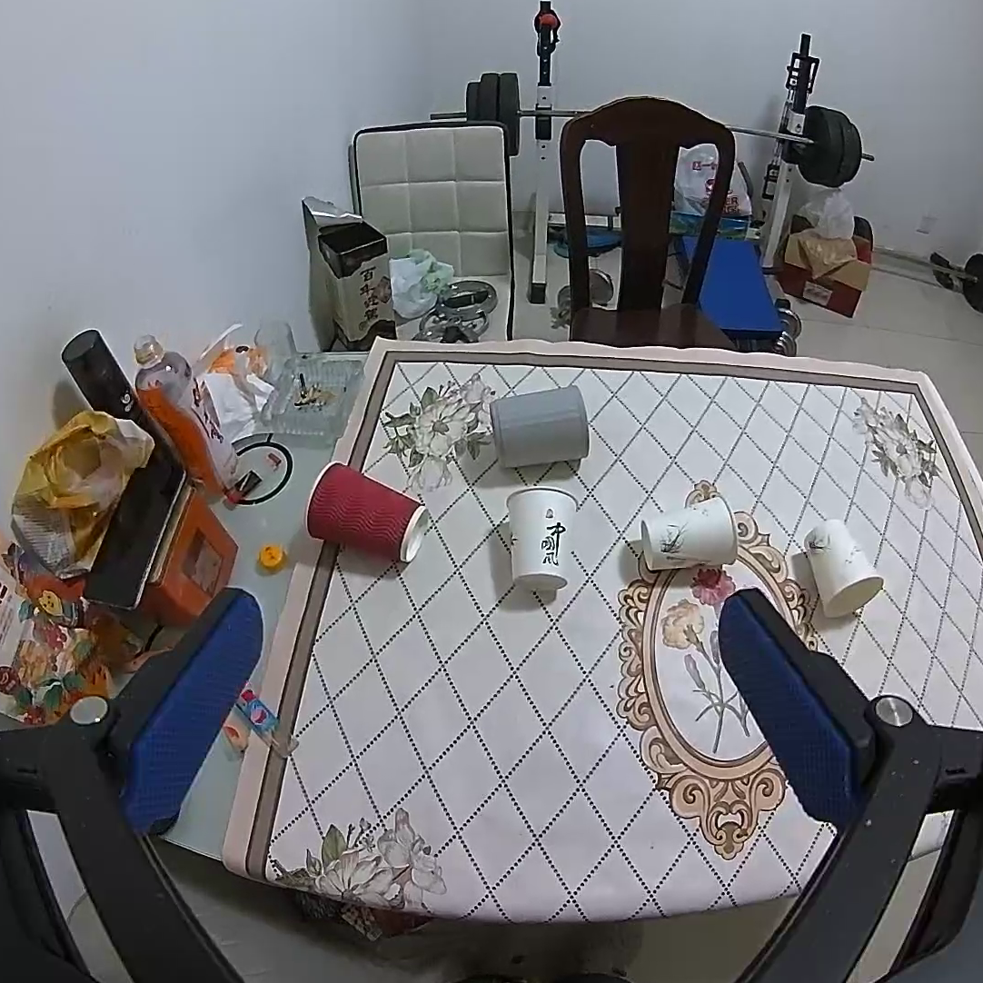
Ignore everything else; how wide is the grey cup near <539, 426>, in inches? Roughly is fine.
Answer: 4 in
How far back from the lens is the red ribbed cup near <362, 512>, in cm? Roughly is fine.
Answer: 55 cm
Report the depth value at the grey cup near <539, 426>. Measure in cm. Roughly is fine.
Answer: 61 cm
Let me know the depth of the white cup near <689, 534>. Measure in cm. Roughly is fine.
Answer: 52 cm
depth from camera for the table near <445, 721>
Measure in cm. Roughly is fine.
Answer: 47 cm
